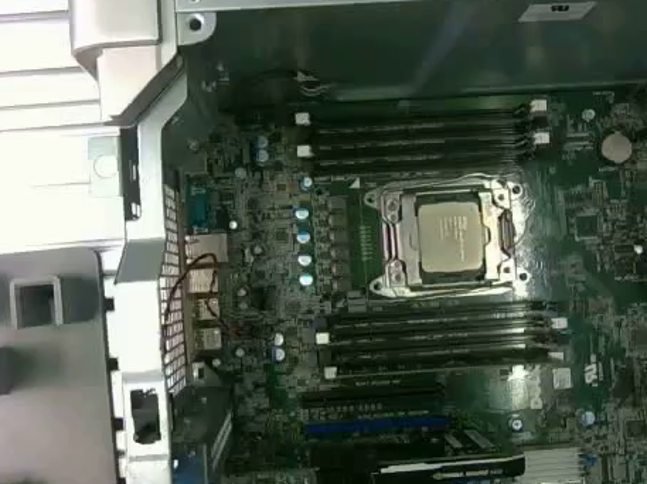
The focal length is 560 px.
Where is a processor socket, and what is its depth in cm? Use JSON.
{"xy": [448, 232], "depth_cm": 35.3}
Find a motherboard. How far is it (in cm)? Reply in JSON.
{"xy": [424, 279], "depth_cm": 35.4}
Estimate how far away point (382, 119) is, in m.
0.36
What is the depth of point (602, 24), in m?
0.26
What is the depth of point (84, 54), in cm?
21.5
